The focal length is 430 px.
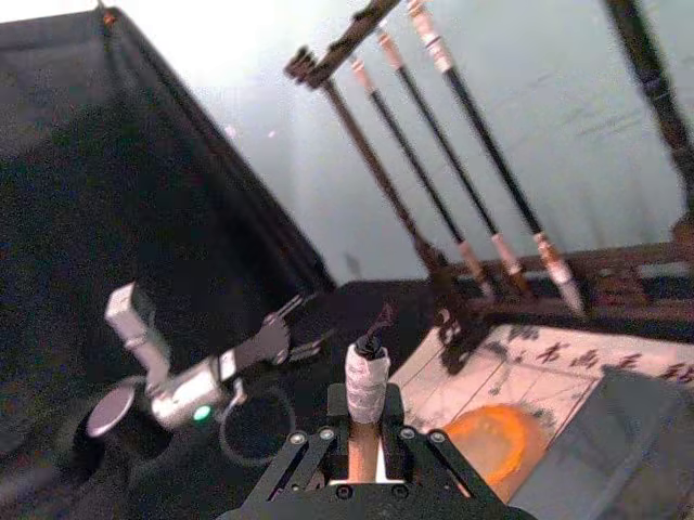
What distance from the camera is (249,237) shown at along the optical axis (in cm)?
108.6

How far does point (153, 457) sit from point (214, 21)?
2.323 ft

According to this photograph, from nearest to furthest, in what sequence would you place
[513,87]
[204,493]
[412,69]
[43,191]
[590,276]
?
[590,276] < [513,87] < [412,69] < [204,493] < [43,191]

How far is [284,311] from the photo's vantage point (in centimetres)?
55.7

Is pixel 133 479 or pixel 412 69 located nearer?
pixel 412 69

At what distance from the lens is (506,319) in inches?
19.52

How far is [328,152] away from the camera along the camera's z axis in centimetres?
74.9

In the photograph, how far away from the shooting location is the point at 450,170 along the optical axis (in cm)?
53.8

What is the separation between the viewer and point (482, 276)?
39.6cm

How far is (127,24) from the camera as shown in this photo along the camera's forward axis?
1.006 metres

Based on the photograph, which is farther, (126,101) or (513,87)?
(126,101)

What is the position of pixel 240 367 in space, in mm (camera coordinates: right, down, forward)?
(-121, 125, 495)

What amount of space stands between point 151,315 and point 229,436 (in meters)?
0.324

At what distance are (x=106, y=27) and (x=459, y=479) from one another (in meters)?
1.217

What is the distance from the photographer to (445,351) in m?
0.469

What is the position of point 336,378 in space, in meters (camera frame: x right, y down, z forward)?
(-0.011, 0.179, 0.644)

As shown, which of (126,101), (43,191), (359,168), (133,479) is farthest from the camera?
(126,101)

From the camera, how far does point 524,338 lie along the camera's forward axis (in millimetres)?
448

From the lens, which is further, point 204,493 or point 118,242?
point 118,242

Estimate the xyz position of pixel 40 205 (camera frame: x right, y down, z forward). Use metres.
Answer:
(-0.647, -0.118, 0.902)

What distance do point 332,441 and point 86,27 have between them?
3.887 ft

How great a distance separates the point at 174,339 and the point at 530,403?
2.746 ft

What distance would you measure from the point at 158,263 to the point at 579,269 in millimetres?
906
